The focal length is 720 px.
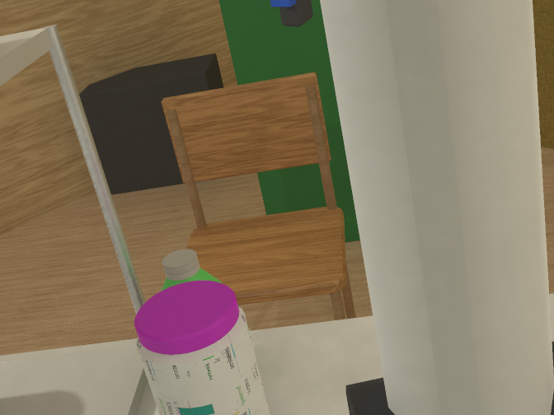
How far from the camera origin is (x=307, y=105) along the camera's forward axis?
189.2cm

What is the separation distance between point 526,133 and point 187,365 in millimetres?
339

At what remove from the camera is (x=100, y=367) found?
67.5 cm

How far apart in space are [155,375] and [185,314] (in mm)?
47

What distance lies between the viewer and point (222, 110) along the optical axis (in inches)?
75.33

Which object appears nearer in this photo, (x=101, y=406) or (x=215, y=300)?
(x=215, y=300)

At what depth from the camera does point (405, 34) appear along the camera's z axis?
19.7 centimetres

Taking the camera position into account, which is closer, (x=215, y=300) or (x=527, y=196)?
(x=527, y=196)

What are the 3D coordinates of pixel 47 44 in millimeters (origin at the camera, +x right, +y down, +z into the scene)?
(-179, -128, 558)

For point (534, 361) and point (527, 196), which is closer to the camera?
point (527, 196)

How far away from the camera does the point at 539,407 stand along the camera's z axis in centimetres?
25.3

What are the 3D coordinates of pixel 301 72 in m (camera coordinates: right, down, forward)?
(0.084, -0.472, 2.488)

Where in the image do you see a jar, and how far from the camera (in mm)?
(199,352), 498 mm

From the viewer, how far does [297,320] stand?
236.6 cm

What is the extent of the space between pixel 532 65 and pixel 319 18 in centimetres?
226.8

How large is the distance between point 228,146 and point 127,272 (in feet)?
4.335

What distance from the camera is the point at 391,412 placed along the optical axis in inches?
10.73

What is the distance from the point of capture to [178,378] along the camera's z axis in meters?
0.502
